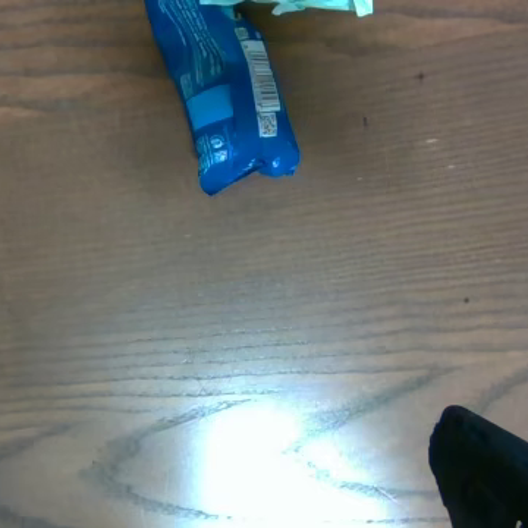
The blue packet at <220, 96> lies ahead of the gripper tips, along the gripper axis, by 174 mm.
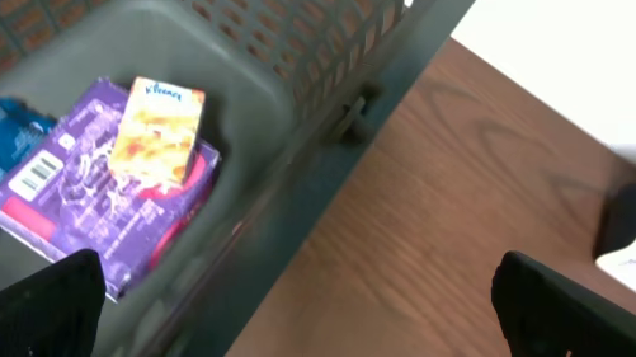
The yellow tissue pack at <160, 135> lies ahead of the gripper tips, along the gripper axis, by 196 mm.
